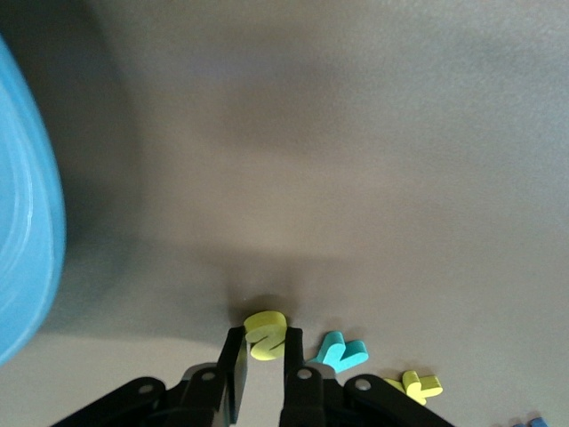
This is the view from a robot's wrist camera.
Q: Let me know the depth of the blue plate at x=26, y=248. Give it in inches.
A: 4.3 inches.
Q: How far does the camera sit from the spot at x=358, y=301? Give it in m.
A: 0.158 metres.
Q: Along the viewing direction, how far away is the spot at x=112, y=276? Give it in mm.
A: 135 millimetres.
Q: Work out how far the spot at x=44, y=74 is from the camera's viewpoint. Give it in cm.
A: 9.4 centimetres.
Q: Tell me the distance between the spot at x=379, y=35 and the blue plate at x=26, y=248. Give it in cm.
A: 12.7 centimetres.
